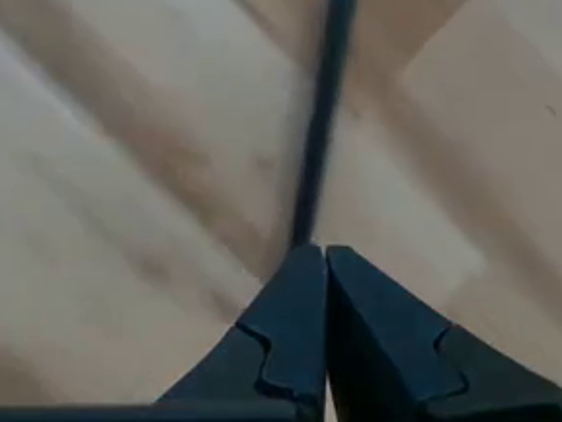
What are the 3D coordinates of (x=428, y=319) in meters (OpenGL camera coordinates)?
(0.018, -0.013, -0.079)

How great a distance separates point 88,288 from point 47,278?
10 millimetres

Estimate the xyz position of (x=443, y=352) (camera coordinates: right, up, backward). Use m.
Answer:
(0.018, -0.015, -0.070)

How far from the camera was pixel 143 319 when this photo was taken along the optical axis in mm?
157

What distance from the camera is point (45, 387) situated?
15.9 cm

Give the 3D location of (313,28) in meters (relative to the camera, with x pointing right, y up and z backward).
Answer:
(0.007, 0.043, -0.145)

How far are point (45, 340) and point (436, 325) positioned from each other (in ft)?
0.366

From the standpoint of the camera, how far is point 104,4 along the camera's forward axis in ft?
0.467

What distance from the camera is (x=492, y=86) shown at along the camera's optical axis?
15.0 cm

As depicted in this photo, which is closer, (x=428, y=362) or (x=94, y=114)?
(x=428, y=362)

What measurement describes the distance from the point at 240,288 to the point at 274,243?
0.045 feet

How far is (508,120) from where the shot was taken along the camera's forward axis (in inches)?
5.97

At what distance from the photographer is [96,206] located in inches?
5.94

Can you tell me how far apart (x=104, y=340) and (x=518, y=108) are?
0.115 metres

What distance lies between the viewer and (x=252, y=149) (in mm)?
150

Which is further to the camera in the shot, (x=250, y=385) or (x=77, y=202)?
(x=77, y=202)

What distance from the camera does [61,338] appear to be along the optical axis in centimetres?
15.7

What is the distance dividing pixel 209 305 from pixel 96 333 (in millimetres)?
29

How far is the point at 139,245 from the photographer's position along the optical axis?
15.3cm

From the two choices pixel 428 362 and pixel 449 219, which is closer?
pixel 428 362
